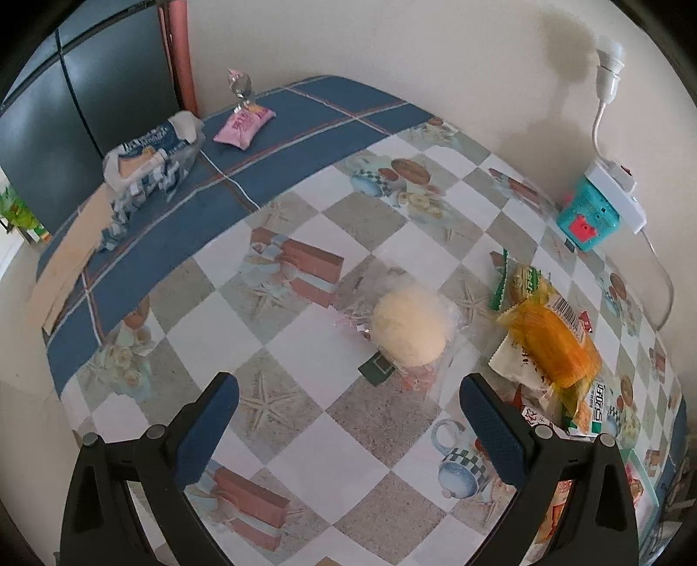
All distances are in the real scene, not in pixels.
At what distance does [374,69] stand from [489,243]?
434 millimetres

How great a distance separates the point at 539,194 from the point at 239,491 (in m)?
0.530

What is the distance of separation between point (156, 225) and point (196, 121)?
0.173 metres

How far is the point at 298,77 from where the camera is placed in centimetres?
51.4

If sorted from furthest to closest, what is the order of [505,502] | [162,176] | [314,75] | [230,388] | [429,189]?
[314,75] > [429,189] > [162,176] > [505,502] > [230,388]

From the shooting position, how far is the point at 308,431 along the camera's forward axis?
0.174 m

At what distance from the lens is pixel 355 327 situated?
211 millimetres

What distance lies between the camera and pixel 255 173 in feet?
0.914

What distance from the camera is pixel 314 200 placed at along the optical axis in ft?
0.868

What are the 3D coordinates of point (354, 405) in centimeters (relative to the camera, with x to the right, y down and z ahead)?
(0.5, 7.8, 18.5)

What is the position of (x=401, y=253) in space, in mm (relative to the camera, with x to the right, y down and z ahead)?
(51, -43, 245)

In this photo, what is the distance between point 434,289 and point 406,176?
0.505ft

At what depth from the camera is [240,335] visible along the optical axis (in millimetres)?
199

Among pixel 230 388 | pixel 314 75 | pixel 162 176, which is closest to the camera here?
pixel 230 388

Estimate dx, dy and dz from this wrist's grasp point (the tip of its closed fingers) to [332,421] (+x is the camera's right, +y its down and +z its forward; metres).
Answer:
(-0.011, 0.053, 0.048)

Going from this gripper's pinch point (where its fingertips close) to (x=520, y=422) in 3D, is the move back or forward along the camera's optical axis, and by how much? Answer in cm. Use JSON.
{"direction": "back", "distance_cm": 6.3}

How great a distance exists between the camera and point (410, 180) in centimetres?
29.3

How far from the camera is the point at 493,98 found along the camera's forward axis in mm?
292

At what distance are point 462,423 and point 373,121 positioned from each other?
418 mm

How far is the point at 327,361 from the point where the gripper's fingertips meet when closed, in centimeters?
6.9

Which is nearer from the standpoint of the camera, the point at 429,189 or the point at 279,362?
the point at 279,362

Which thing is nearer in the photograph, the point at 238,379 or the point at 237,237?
the point at 238,379

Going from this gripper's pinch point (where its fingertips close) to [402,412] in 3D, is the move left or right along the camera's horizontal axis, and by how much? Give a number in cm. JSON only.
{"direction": "right", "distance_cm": 4.2}

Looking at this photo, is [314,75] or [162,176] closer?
[162,176]

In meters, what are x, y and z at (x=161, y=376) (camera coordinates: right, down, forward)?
(-0.154, 0.064, 0.175)

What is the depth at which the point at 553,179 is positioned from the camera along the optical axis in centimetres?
30.8

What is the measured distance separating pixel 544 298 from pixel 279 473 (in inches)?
9.78
